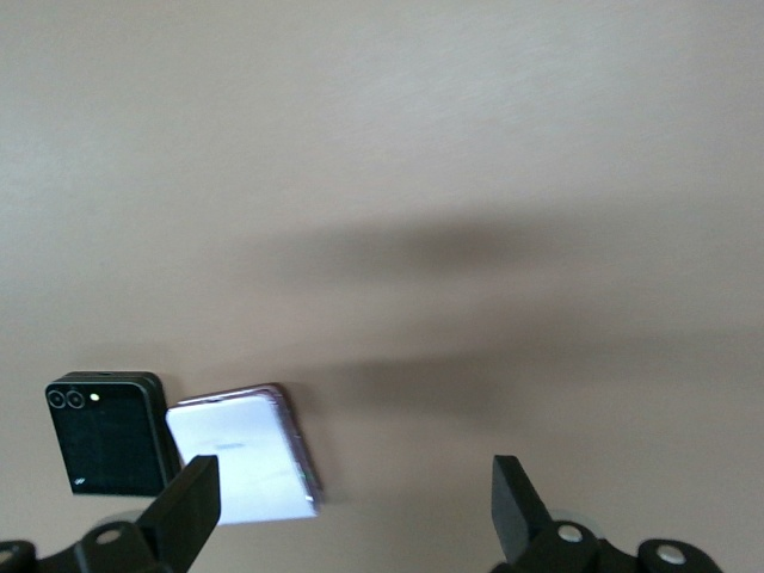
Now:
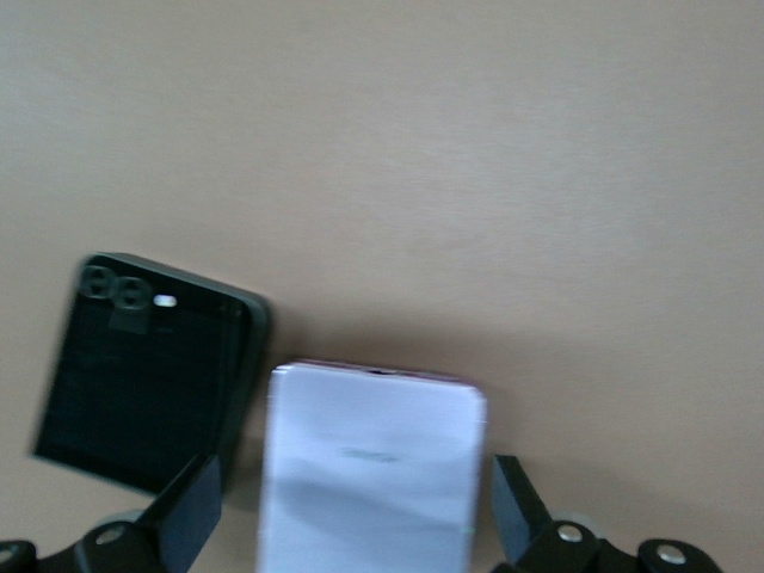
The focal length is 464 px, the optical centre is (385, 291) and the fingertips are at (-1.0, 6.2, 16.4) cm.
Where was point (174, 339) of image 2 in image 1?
[109, 415]
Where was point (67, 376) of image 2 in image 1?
[68, 451]
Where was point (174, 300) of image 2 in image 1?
[97, 395]
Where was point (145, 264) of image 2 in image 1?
[75, 380]
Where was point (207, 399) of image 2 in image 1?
[140, 440]
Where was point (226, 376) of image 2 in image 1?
[143, 426]
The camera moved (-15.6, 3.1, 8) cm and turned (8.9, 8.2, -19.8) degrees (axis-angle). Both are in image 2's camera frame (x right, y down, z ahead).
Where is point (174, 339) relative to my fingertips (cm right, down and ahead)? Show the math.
In image 1: (109, 415)
Lens distortion: small
Without the rotation = (109, 415) rotated by (-8.9, -8.2, 19.8) degrees = (-48, 382)
Parallax in x = -48 - 174 = -222 px
Pixels from centre = -48 - 385 = -433 px
Depth = (focal length · move right - pixels from centre · move ahead) / parallax = (464 · (-15.6) - (-433) · 8) / (-222) = (-7238.4 - (-3464)) / (-222) = -3774.4 / (-222) = 17.0 cm
Right of the camera = (x - centre x) · depth / focal length = (174 - 385) · 17.0 / 464 = -7.7 cm
Down from the camera = (y - centre y) · depth / focal length = (339 - 291) · 17.0 / 464 = 1.8 cm
Offset = (right, down, depth) - fingertips = (-7.7, 1.8, 17.0) - (-1.0, 6.2, 16.4) = (-6.7, -4.4, 0.6) cm
Between the fingers? no
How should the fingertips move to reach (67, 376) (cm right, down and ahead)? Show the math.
In image 1: (68, 451)
Lens distortion: small
Without the rotation = (68, 451) rotated by (-8.9, -8.2, 19.8) degrees = (-120, 407)
Parallax in x = -120 - 67 = -187 px
Pixels from centre = -120 - 385 = -505 px
Depth = (focal length · move right - pixels from centre · move ahead) / parallax = (464 · (-15.6) - (-505) · 8) / (-187) = (-7238.4 - (-4040)) / (-187) = -3198.4 / (-187) = 17.1 cm
Right of the camera ≈ -11.9 cm
Down from the camera ≈ 3.2 cm
Offset = (right, down, depth) - fingertips = (-11.9, 3.2, 17.1) - (-1.0, 6.2, 16.4) = (-10.9, -3.0, 0.7) cm
Between the fingers? no
